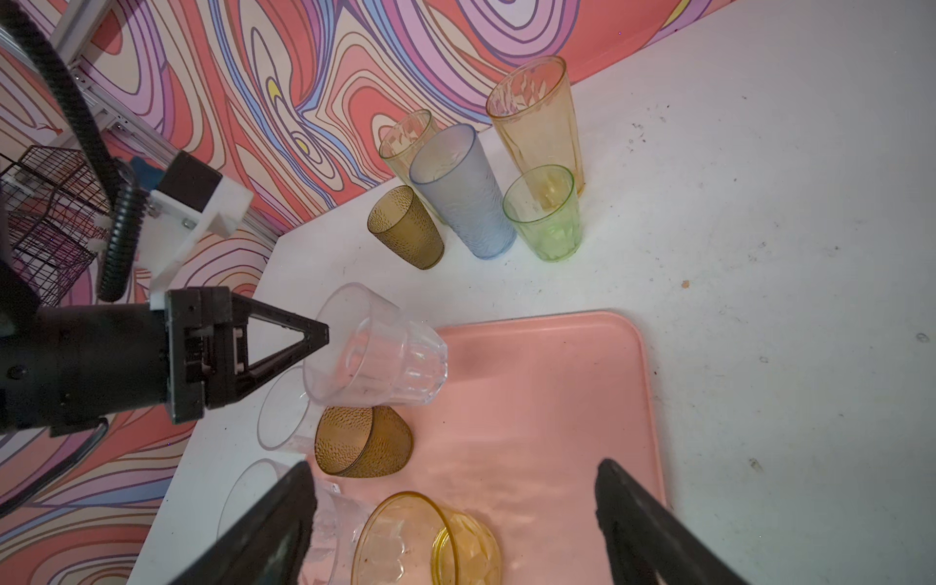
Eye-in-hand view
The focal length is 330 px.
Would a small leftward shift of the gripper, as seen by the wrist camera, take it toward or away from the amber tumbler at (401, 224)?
toward

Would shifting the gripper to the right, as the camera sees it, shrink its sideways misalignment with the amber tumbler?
no

